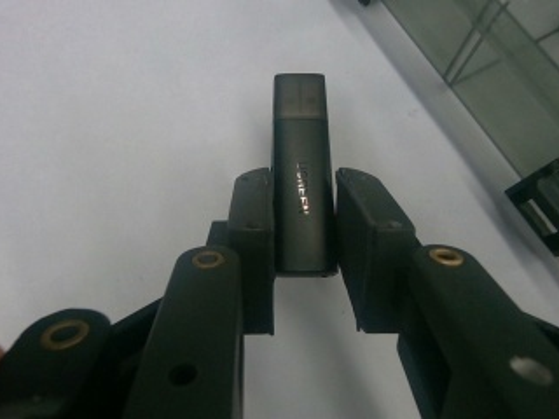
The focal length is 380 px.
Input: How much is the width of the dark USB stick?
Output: 1.5cm
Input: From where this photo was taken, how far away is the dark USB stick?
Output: 9.9cm
